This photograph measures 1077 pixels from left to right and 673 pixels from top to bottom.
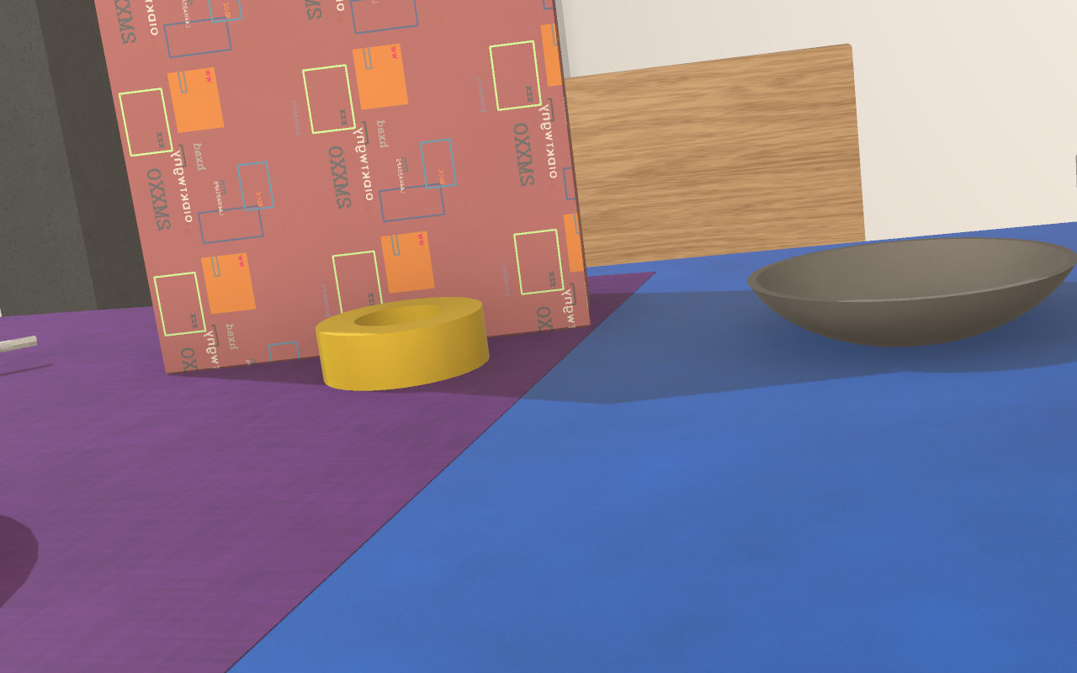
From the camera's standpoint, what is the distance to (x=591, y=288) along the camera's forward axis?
559 mm

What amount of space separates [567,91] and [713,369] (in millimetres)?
1672

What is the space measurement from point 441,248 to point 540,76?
2.87 inches

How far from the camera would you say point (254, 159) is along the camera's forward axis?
0.473m

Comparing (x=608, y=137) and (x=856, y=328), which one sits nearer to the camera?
(x=856, y=328)

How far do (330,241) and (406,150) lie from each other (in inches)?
1.78

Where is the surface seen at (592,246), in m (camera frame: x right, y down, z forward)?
(0.088, -0.147, 2.075)

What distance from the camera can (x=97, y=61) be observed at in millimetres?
3362

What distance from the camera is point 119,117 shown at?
472 millimetres

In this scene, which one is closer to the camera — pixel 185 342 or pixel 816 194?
pixel 185 342

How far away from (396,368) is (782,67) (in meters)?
1.647

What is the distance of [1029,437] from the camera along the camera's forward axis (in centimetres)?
30.3

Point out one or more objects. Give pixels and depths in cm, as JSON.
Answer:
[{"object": "bowl", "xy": [913, 279], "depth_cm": 45.3}]

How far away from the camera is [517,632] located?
9.23 inches

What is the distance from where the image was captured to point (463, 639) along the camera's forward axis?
0.768 feet

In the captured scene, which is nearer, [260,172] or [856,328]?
[856,328]

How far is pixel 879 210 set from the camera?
4140 mm

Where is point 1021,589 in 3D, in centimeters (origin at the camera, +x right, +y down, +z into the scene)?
(8.5, 4.5, 22.6)
